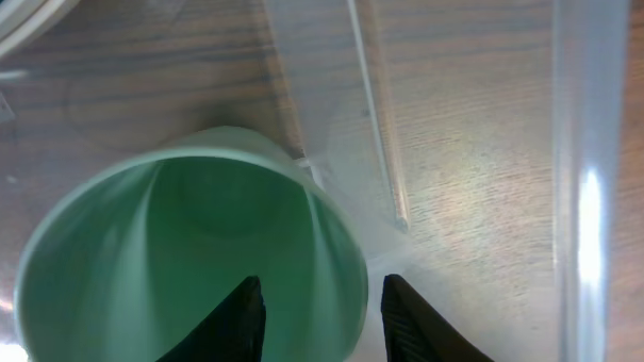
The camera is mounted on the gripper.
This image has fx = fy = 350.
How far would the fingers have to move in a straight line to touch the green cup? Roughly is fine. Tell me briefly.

Right now, the green cup is 4 inches from the gripper tips.

